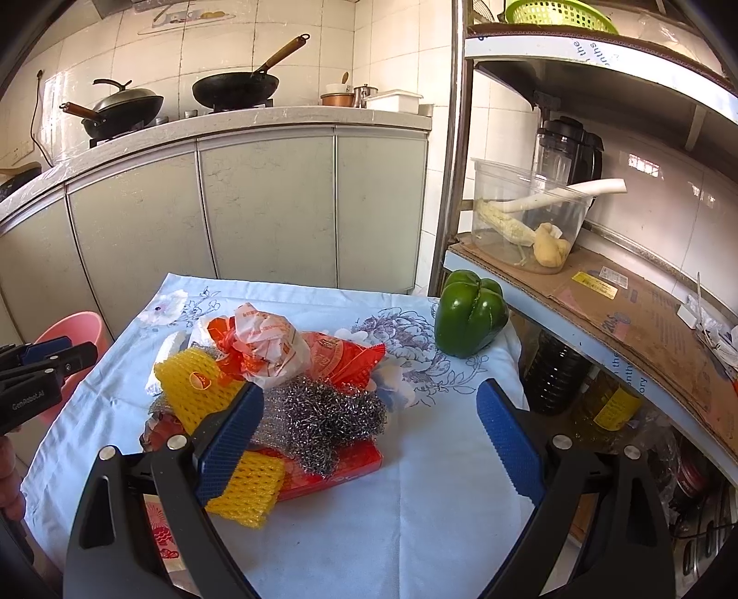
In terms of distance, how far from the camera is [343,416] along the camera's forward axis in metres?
0.174

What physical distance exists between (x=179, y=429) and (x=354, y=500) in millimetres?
142

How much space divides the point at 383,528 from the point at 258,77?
1.050 meters

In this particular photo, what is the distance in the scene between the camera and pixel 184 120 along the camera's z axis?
466mm

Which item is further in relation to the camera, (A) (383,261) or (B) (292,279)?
(A) (383,261)

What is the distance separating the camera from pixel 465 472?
18.9 centimetres

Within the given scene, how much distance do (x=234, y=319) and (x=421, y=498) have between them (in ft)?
0.612

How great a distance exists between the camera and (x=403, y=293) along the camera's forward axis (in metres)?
1.253

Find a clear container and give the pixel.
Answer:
(526, 221)

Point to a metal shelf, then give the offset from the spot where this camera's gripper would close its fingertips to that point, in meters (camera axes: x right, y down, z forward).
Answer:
(599,314), offset (0.333, -0.021, 0.183)

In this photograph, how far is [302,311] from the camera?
0.356 m

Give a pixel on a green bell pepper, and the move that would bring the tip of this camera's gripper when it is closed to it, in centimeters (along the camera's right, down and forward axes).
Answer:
[470,314], offset (9.7, -2.6, 13.6)

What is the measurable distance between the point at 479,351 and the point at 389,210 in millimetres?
788

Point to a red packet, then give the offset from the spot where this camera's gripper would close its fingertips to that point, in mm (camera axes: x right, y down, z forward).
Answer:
[341,357], offset (-26, 11, 118)

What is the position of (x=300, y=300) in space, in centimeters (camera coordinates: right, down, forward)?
(-9.3, -0.4, 37.0)

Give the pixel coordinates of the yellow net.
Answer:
[199,392]

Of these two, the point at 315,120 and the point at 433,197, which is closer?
the point at 315,120

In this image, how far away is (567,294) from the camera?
0.356 metres

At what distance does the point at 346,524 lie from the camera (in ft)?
0.509

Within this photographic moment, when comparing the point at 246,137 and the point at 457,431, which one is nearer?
the point at 457,431

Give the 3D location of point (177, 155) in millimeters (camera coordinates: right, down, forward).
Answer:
(-478, -368, 510)

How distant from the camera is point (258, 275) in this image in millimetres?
819
